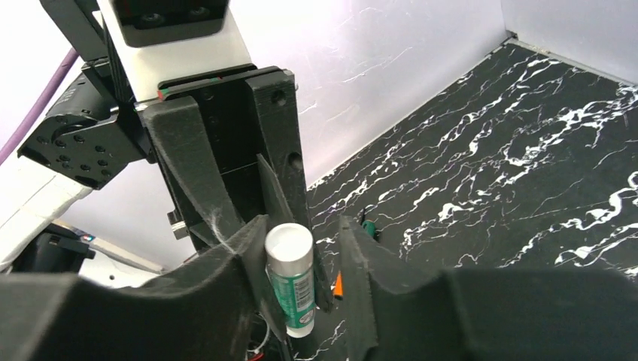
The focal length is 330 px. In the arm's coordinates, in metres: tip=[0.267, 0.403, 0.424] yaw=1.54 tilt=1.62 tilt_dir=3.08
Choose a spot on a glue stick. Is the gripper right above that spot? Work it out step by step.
Glue stick: pixel (289, 238)
Going straight down, the gripper lands at: (302, 222)
Error right in the picture ≈ -0.002 m
Error up in the picture ≈ -0.013 m
Picture right, in the arm's axes = (cos(yaw), sin(yaw)) = (cos(1.54), sin(1.54)) = (0.031, 1.000)
Picture up, in the arm's axes = (-sin(yaw), cos(yaw)) = (-1.000, 0.031)
Move = error right · picture right + error up · picture up = -0.002 · (0.031, 1.000) + (-0.013) · (-1.000, 0.031) = (0.013, -0.002) m
Goal = tip + move = (0.267, 0.403) + (0.013, -0.002) = (0.280, 0.401) m
Distance to move = √(0.013² + (-0.002)²) = 0.013 m
Lined up (within 0.02 m)? 0.013 < 0.02, so yes
